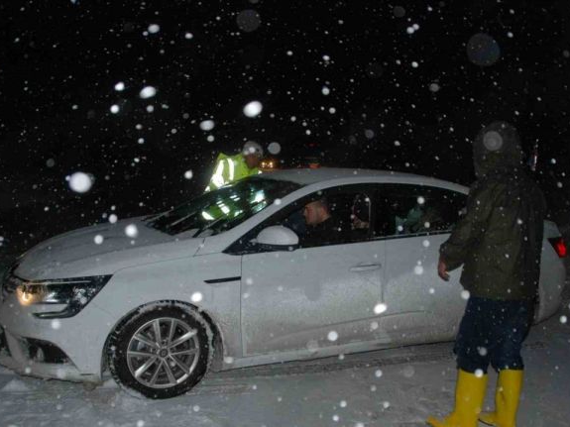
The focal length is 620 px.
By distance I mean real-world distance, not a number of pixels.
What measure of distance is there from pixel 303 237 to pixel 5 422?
2252mm

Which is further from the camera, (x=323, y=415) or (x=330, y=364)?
(x=330, y=364)

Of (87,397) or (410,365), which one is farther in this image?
(410,365)

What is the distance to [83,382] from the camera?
4.03 meters

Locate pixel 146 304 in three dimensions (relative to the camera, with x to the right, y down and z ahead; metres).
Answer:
(-0.91, 0.60, 4.04)

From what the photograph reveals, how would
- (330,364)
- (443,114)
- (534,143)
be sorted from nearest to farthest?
(330,364) → (534,143) → (443,114)

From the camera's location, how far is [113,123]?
2901cm

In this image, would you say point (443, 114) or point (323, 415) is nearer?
point (323, 415)

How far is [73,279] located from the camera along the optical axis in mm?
4004

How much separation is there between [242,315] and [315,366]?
943mm

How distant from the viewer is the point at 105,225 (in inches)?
210

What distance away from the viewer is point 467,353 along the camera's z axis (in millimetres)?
3678

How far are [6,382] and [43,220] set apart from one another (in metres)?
8.79

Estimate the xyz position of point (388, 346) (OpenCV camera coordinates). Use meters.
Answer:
(0.78, 1.01, 4.68)

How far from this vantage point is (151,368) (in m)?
4.13

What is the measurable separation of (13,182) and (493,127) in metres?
18.8

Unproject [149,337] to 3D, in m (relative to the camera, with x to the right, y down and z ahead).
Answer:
(-0.91, 0.83, 4.13)

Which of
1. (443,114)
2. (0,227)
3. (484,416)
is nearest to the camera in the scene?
(484,416)

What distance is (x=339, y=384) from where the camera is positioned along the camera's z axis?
446 cm

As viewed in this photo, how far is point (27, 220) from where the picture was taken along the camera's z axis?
40.6 ft

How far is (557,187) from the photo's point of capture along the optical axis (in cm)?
1753

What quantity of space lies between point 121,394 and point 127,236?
1.18 meters

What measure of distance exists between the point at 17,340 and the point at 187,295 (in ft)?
3.79
